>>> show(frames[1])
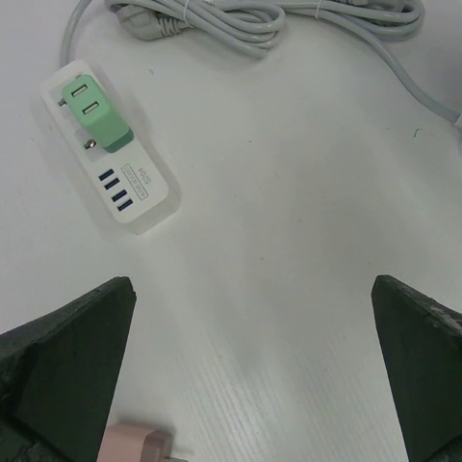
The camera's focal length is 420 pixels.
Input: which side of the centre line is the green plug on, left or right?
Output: left
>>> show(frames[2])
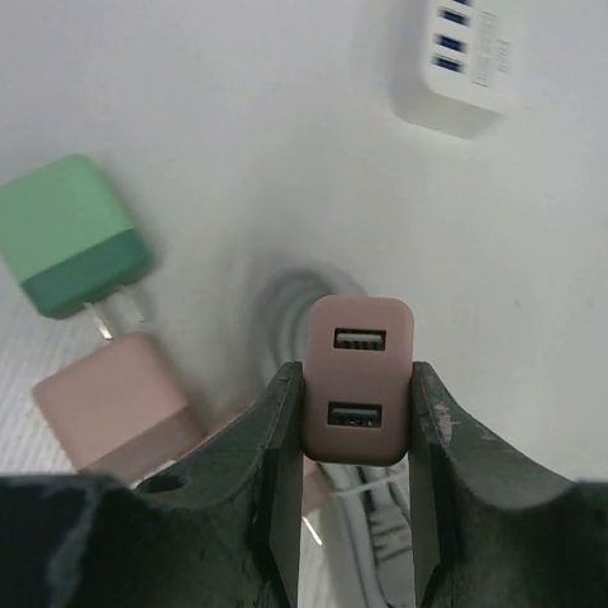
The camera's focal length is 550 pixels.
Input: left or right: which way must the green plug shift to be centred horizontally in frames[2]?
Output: right
